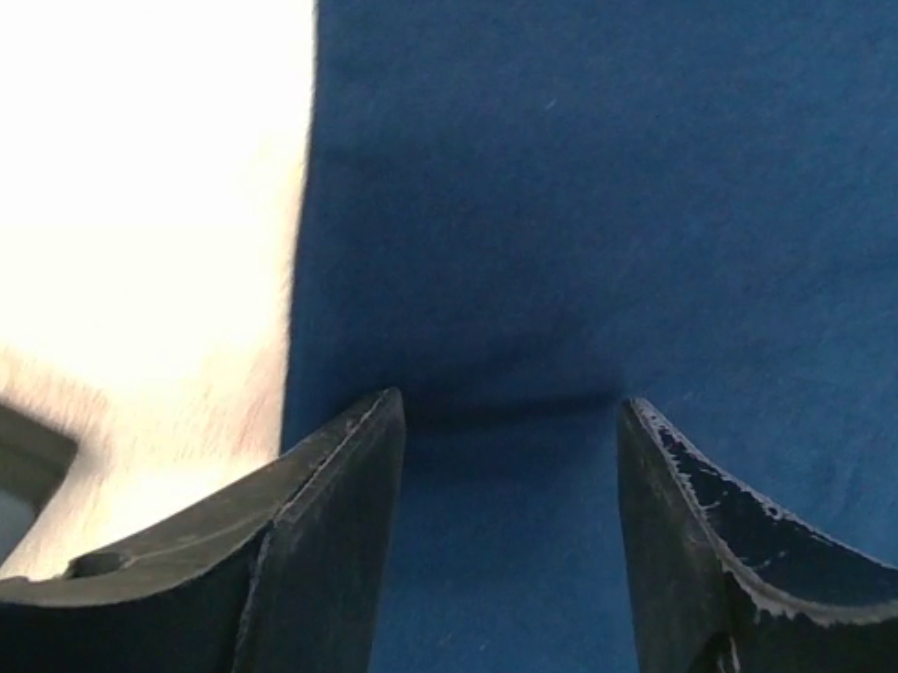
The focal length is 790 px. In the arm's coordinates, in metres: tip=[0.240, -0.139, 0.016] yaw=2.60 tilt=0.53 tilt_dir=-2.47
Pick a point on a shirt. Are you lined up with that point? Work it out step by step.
Shirt: at (860, 165)
Where the gripper would land: (502, 391)
Offset right in the picture ≈ 0.069 m
Offset up in the picture ≈ 0.044 m
Picture right, in the arm's axes = (cos(yaw), sin(yaw)) = (cos(2.60), sin(2.60)) = (-0.857, 0.516)
Picture up, in the arm's axes = (-sin(yaw), cos(yaw)) = (-0.516, -0.857)
Move = offset right × picture right + offset up × picture up = 0.069 × (-0.857, 0.516) + 0.044 × (-0.516, -0.857) = (-0.082, -0.002) m
Target = tip + move = (0.240, -0.139) + (-0.082, -0.002) = (0.158, -0.141) m
Length of the move = √((-0.082)² + (-0.002)²) = 0.082 m
Lined up (within 0.02 m)? 0.082 ≥ 0.02, so no
